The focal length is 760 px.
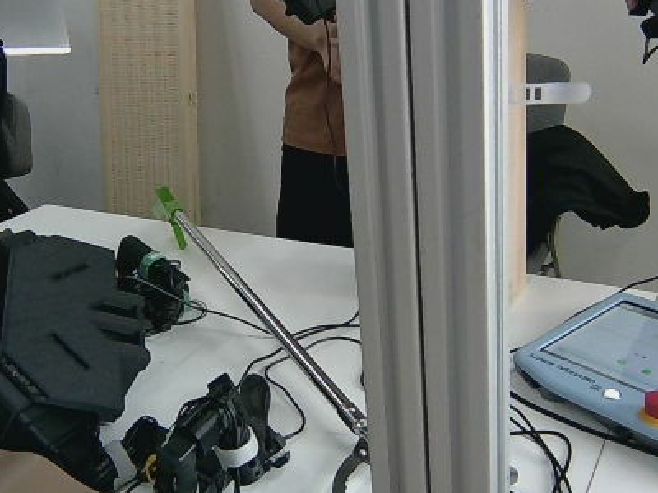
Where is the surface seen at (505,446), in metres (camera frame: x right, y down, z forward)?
(0.081, 0.091, 0.360)

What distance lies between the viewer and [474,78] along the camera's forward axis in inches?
11.28

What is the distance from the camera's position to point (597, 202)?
6.186 feet

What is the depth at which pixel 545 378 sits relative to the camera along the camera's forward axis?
0.815 meters

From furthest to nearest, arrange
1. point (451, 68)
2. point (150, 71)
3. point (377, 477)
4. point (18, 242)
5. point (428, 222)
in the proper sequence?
1. point (150, 71)
2. point (18, 242)
3. point (377, 477)
4. point (428, 222)
5. point (451, 68)

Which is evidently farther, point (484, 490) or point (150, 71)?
point (150, 71)

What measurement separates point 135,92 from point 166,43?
21.5 cm

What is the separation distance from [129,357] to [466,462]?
0.496 metres

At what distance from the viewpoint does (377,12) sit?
11.56 inches

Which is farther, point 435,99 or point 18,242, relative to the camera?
point 18,242

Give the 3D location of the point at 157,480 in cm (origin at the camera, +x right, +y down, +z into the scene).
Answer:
(-14.4, 19.6, 63.9)

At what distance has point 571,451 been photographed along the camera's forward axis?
74.9cm

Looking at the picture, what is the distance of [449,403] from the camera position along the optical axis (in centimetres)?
34.8

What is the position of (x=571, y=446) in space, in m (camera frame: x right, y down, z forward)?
(0.231, 0.191, 0.754)

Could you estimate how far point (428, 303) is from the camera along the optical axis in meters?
0.332

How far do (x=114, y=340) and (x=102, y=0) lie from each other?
2.064 meters

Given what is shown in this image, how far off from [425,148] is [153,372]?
69.9 cm

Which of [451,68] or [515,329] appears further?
[515,329]

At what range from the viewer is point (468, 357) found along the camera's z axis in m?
0.335

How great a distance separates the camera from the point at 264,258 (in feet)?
4.042

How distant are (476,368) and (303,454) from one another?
18.37 inches

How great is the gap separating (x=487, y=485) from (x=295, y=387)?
53.8 cm

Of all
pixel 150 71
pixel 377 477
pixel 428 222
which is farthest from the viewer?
pixel 150 71
